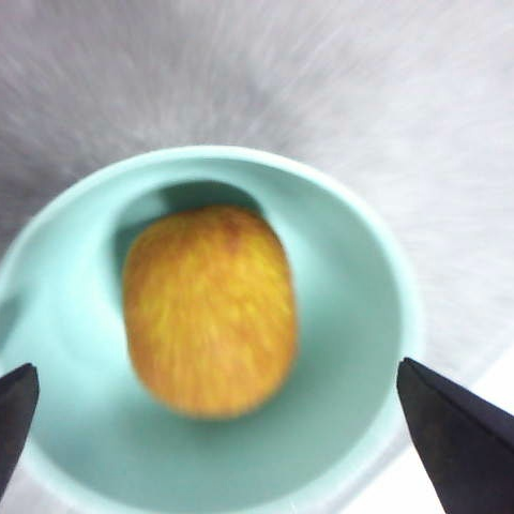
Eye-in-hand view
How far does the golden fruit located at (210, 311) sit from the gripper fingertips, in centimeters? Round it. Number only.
3
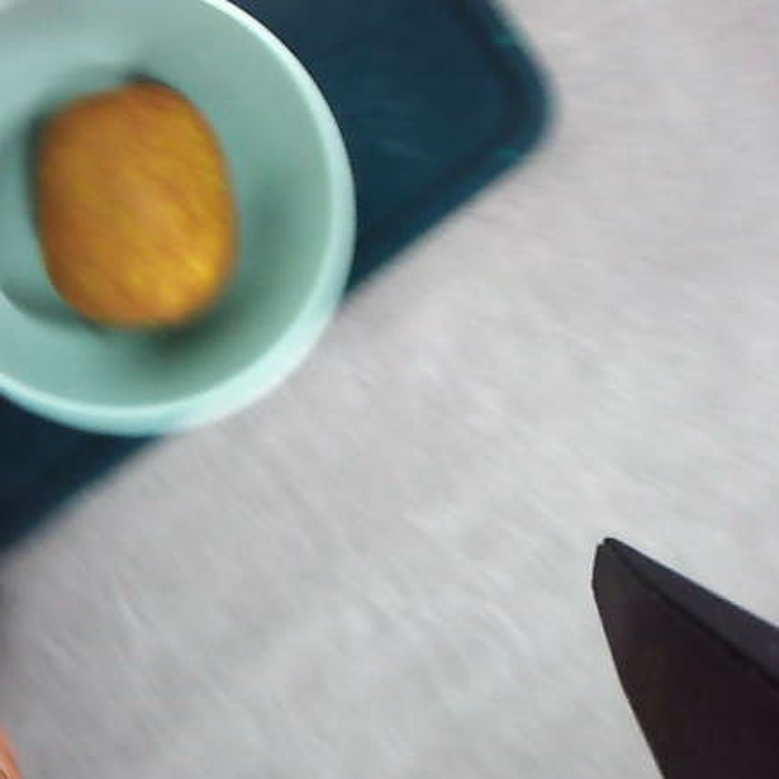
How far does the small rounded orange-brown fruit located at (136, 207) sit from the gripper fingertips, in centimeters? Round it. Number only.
14
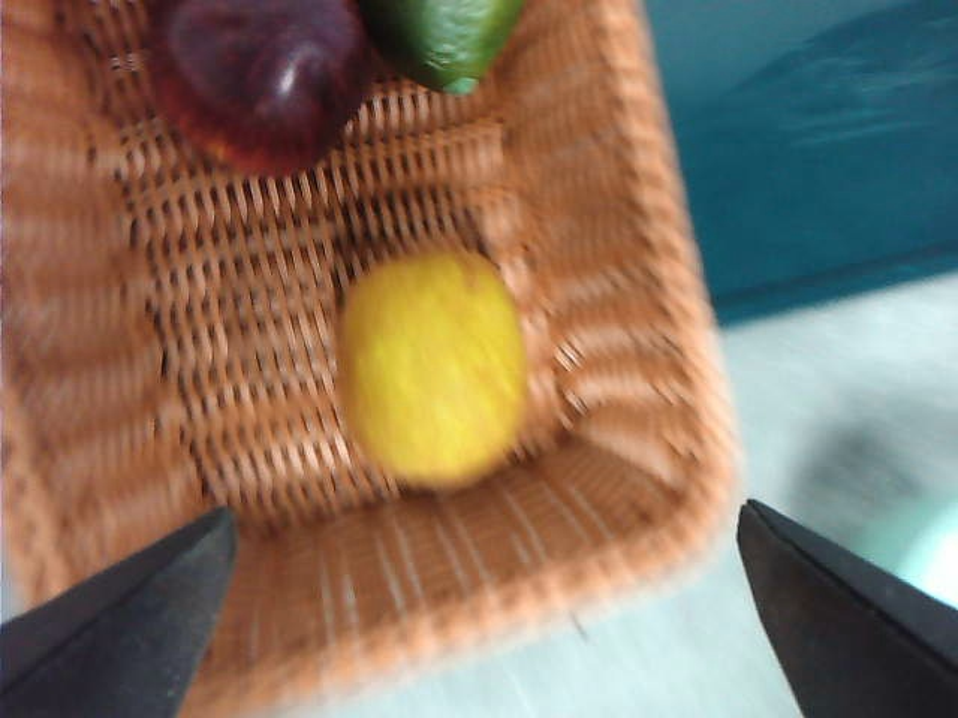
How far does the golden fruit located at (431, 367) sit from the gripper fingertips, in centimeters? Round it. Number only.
8
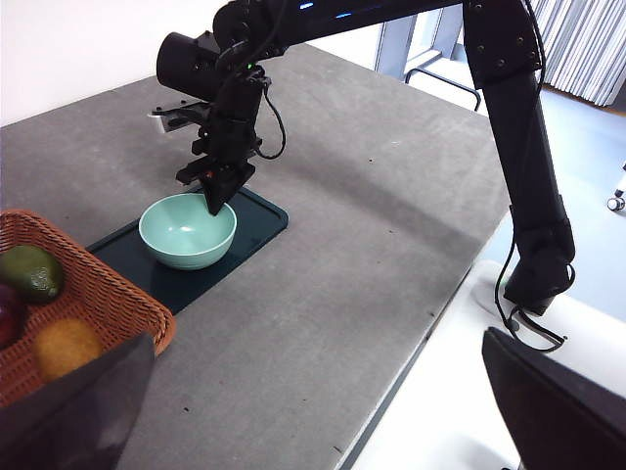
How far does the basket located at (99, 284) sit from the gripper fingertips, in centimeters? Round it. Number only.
45
